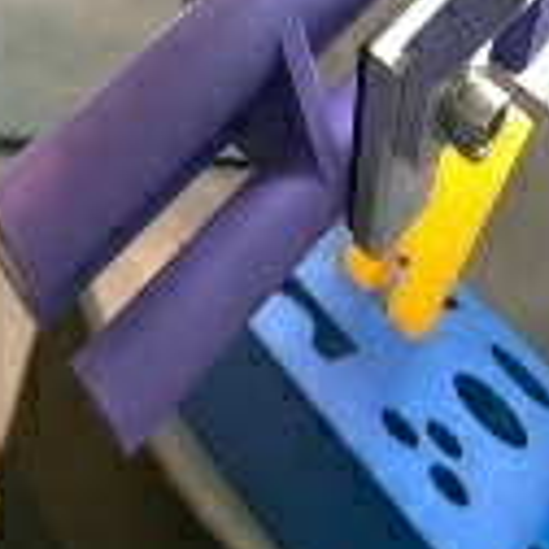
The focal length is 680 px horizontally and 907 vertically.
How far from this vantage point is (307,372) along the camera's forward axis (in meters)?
0.281

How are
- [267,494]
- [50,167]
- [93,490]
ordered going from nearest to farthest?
[50,167] < [93,490] < [267,494]

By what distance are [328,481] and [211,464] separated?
0.188 ft

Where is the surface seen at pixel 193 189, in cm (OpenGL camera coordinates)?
(-5.7, 4.5, -48.0)

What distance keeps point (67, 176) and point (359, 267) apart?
0.921 feet

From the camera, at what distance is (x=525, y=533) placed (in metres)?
0.279

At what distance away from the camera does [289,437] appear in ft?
0.903

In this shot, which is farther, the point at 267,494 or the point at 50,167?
the point at 267,494

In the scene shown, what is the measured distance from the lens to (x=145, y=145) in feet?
0.355

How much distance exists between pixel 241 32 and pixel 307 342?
0.631 ft

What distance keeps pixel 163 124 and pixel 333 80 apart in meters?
0.554

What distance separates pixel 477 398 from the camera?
37.0 centimetres

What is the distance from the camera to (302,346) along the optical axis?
11.53 inches

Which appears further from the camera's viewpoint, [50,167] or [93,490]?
[93,490]

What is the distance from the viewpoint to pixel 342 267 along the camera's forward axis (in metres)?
0.376

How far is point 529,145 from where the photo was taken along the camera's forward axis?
55.6 centimetres

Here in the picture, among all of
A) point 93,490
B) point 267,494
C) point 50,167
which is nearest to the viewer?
point 50,167

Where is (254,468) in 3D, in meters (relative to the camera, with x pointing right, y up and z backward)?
(-0.008, -0.061, -0.286)

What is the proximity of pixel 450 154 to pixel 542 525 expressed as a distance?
0.450 feet

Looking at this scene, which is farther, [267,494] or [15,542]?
[267,494]

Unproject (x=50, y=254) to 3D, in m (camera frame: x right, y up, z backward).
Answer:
(-0.034, 0.002, -0.103)

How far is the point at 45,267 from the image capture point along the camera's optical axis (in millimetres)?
103

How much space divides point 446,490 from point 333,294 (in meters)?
0.096
